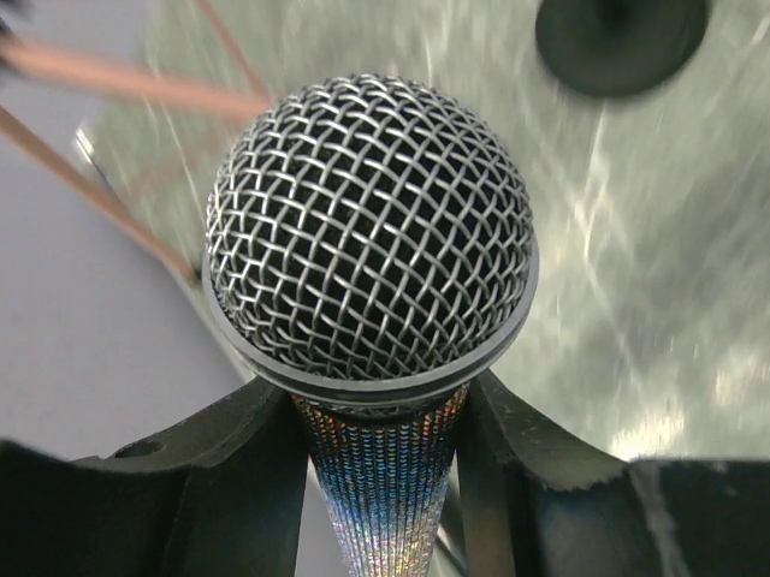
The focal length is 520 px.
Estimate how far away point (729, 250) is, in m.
0.342
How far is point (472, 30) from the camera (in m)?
0.398
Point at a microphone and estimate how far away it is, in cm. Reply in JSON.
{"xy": [369, 241], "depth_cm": 7.0}
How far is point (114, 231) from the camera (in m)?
0.612
